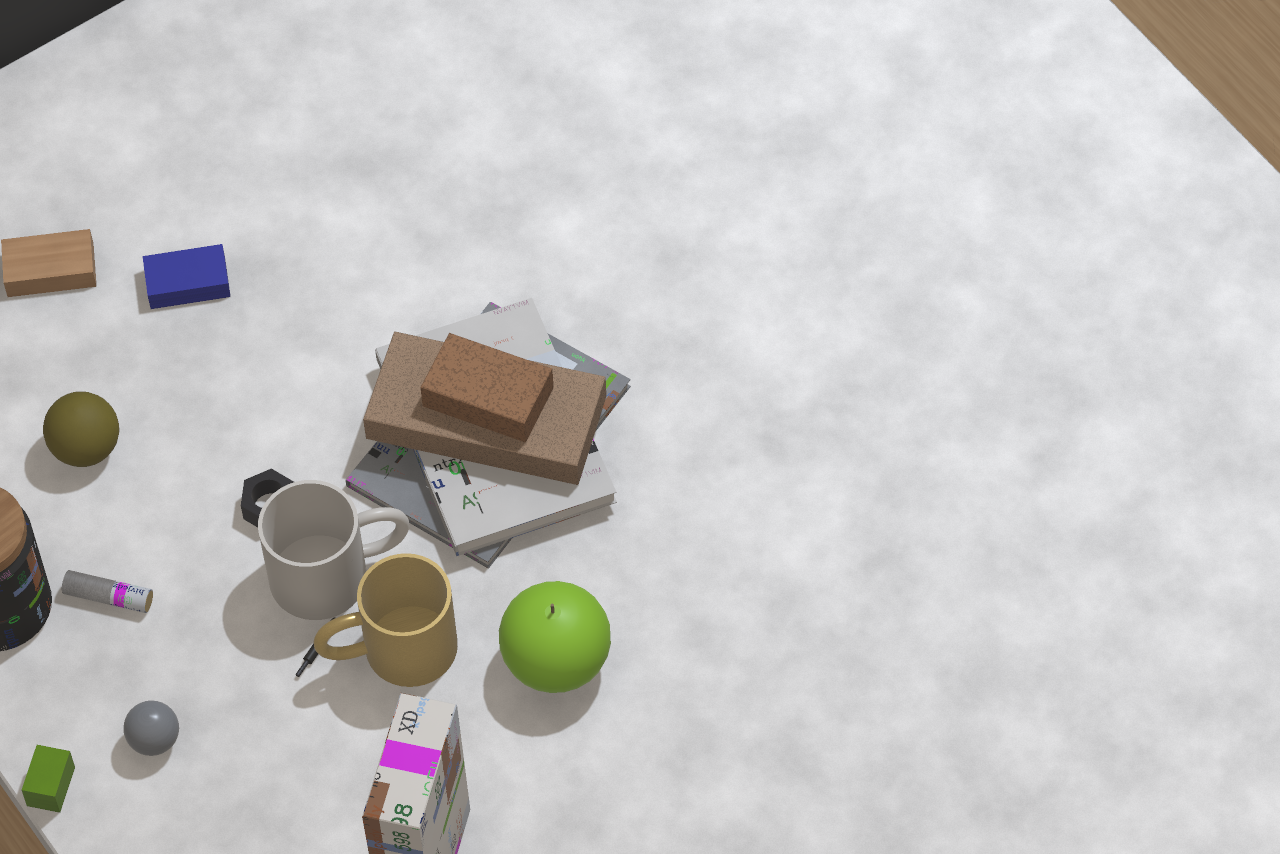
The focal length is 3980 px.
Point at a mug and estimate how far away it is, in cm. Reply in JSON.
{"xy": [400, 622], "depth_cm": 292.0}
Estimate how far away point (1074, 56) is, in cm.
318.1
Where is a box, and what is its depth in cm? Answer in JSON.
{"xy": [487, 387], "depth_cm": 293.0}
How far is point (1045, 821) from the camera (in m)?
2.831
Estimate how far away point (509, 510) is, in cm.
294.2
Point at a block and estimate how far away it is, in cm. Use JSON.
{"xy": [48, 263], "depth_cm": 307.2}
